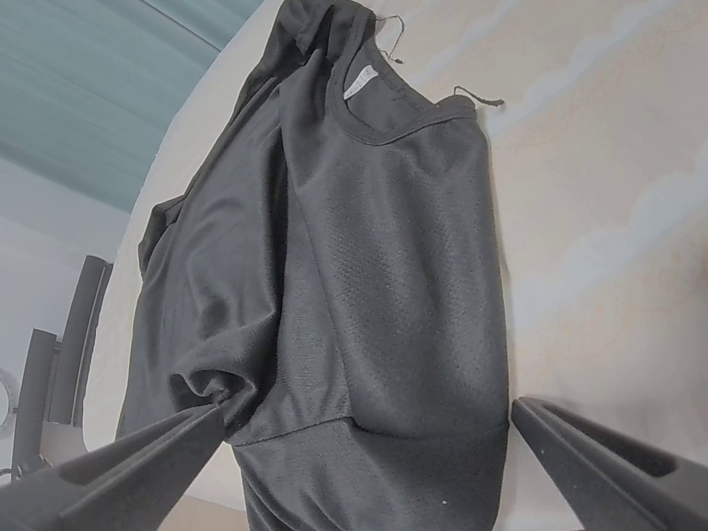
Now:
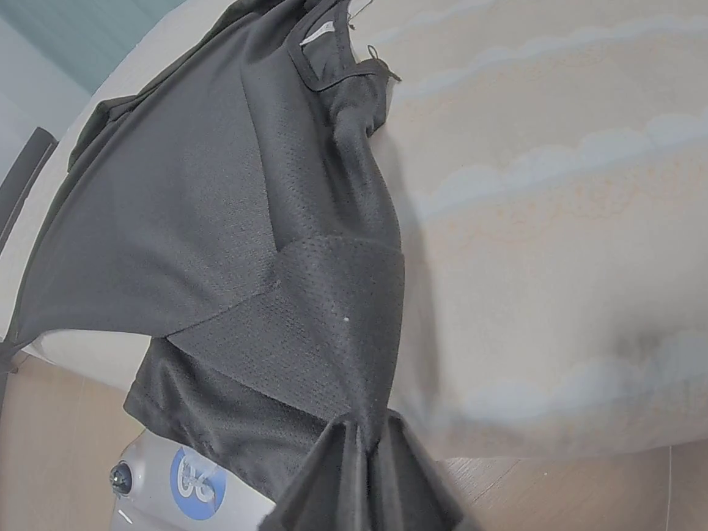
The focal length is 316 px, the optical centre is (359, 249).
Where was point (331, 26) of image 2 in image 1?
[372, 70]
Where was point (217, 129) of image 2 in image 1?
[297, 218]
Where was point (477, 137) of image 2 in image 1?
[638, 144]
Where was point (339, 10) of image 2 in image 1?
[369, 51]
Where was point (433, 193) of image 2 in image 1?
[627, 226]
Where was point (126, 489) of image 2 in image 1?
out of view
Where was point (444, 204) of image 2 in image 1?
[646, 235]
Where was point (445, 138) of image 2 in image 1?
[602, 155]
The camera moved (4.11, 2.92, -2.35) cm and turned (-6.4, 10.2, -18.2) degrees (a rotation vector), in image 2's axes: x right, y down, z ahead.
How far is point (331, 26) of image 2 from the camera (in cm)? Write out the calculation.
Match in image 1: (372, 70)
Lens distortion: too large to triangulate
Depth by eye ≈ 22.3 cm
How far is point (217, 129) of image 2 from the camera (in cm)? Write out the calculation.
Match in image 1: (297, 218)
Lens distortion: too large to triangulate
Depth by eye ≈ 21.0 cm
